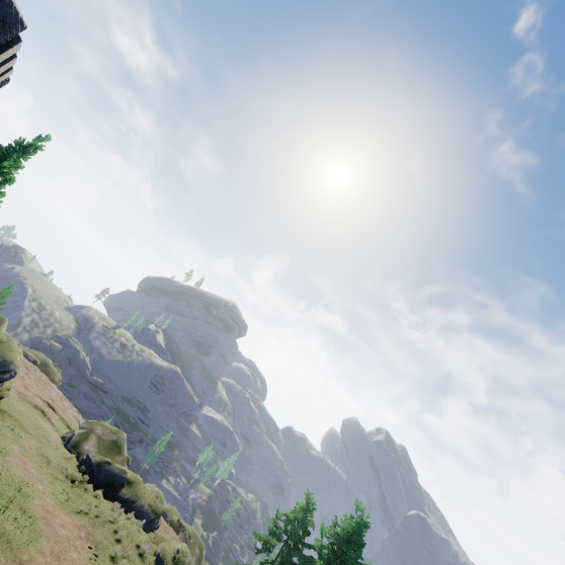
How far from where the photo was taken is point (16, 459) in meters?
27.5

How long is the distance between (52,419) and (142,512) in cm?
2460

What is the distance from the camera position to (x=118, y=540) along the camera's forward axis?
2552cm

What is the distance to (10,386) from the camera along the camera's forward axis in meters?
40.4

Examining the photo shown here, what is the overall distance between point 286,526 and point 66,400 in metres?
55.5

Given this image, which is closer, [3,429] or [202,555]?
[3,429]

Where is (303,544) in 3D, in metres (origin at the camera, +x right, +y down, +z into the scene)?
(1.43, 20.31, 25.53)

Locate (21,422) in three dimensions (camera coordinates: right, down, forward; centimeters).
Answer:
(-3087, 1645, 3658)

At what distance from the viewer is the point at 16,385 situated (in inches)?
1952

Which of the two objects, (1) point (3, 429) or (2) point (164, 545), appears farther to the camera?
(1) point (3, 429)

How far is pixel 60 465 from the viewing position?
1296 inches

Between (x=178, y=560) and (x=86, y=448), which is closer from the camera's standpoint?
(x=178, y=560)

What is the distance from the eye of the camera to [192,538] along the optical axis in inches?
2119

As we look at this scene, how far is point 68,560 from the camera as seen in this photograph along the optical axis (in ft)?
67.2

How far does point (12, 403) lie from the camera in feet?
133

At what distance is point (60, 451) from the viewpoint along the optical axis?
36.4m

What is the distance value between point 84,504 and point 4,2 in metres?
35.6

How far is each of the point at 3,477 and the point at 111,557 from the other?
10.1 meters

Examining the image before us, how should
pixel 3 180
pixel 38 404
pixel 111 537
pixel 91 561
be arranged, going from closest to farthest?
pixel 3 180 → pixel 91 561 → pixel 111 537 → pixel 38 404

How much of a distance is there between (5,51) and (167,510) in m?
65.6

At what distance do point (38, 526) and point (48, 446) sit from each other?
17.0 m

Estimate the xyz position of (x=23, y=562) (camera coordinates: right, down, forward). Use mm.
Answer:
(-14842, 15926, 17808)

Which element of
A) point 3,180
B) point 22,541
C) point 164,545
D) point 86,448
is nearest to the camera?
point 3,180
